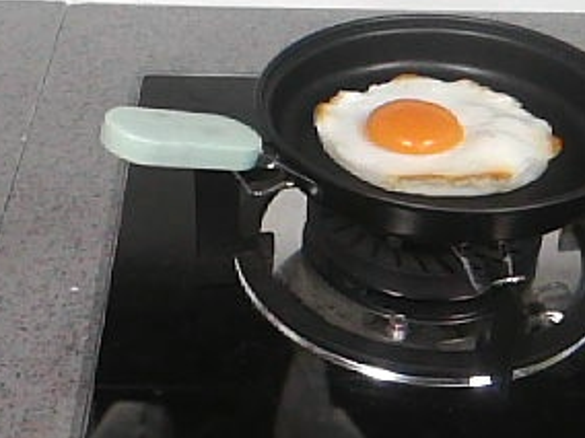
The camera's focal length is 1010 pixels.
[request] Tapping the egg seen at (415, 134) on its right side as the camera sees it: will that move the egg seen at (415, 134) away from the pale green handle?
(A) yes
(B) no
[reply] B
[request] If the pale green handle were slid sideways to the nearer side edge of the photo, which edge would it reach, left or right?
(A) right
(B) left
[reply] B
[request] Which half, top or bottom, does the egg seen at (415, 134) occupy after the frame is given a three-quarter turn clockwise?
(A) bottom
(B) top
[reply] B
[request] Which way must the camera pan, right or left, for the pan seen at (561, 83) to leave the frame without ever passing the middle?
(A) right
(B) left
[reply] B
